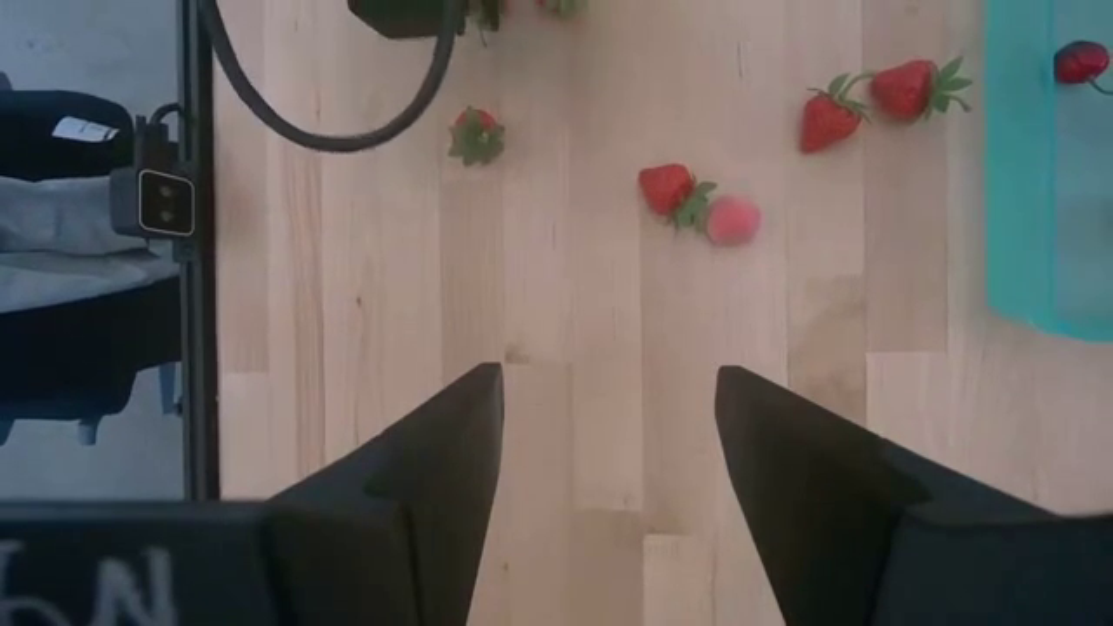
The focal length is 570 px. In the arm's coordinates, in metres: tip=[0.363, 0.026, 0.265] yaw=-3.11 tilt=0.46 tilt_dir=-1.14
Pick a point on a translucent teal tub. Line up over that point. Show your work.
Translucent teal tub: at (1049, 120)
Where the gripper would land: (648, 367)
Offset right in the image ~ 0.237 m
Offset up in the image ~ 0.147 m
Image right, in the arm's axes = (cos(yaw), sin(yaw)) = (cos(-3.11), sin(-3.11)) = (-1.000, -0.032)
Image up, in the arm's axes = (-sin(yaw), cos(yaw)) = (0.032, -1.000)
Move = offset right * image right + offset up * image up = 0.237 * (-1.000, -0.032) + 0.147 * (0.032, -1.000) = (-0.232, -0.155) m
Goal = tip + move = (0.363, 0.026) + (-0.232, -0.155) = (0.131, -0.129) m
Distance to move = sqrt((-0.232)**2 + (-0.155)**2) = 0.279 m
Lined up before moving (within 0.02 m)? 0.279 >= 0.02, so no
